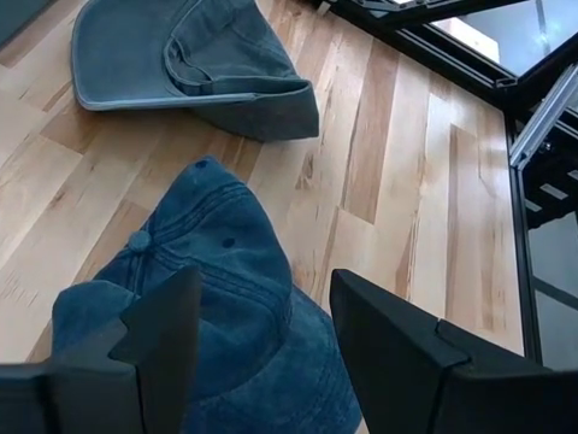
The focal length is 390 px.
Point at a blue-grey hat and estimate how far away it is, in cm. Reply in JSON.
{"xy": [169, 53], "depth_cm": 36.3}
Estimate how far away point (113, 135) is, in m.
0.331
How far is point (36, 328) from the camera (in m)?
0.249
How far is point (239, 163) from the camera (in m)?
0.364
